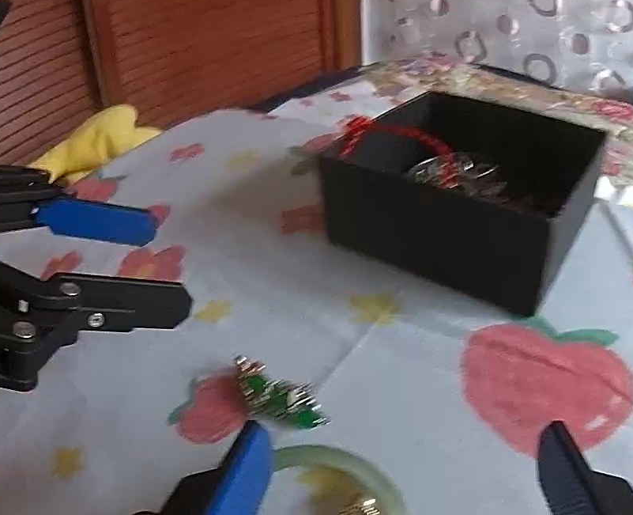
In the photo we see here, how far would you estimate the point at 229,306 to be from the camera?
248mm

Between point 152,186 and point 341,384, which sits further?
point 152,186

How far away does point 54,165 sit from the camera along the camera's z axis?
0.611 metres

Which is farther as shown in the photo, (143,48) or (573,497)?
(143,48)

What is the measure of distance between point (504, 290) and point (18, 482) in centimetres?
24.5

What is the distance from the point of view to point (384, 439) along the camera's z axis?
174 millimetres

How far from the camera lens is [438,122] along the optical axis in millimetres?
324

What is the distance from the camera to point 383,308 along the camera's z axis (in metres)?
0.232

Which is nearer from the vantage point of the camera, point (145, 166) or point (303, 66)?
point (145, 166)

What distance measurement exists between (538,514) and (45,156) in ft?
2.308

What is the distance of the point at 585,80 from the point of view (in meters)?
1.732

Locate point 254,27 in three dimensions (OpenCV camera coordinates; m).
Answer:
(-0.174, -0.569, 1.111)

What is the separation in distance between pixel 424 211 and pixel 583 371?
0.103m

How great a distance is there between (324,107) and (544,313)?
3.064 ft

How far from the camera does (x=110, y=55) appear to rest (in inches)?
33.03

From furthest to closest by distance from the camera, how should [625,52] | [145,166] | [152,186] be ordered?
1. [625,52]
2. [145,166]
3. [152,186]

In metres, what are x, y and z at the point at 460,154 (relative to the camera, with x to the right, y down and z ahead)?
(0.095, -0.071, 0.316)

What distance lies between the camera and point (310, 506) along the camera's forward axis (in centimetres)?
15.6

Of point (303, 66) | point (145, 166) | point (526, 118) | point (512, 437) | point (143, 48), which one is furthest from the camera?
point (303, 66)

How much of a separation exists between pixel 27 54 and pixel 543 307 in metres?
0.925

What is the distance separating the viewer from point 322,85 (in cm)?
122.6

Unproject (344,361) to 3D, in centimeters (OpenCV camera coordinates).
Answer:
(1.2, 4.5, 21.0)

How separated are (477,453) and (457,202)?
10.7 cm
